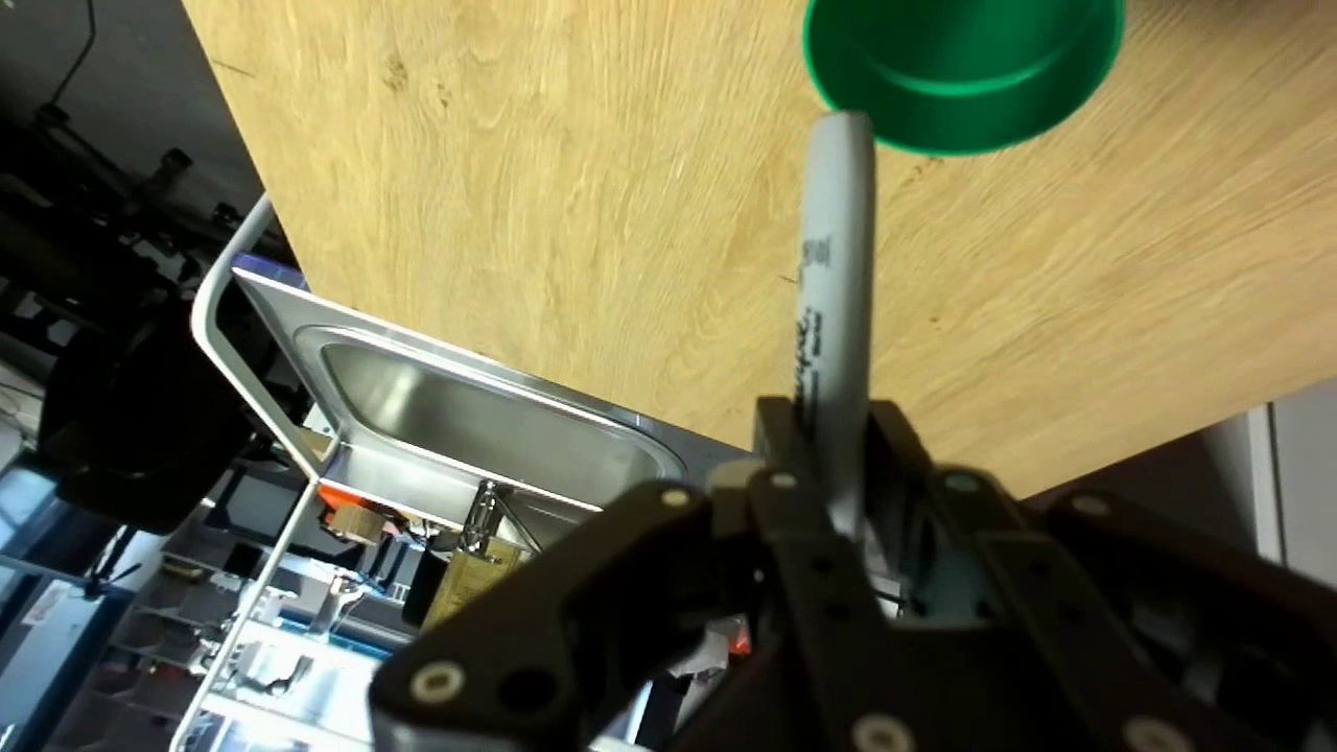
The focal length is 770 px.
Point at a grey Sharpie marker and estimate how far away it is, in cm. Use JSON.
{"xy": [833, 327], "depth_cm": 14.9}
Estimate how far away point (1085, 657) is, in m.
0.080
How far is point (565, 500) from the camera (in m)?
1.106
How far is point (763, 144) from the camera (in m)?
0.380
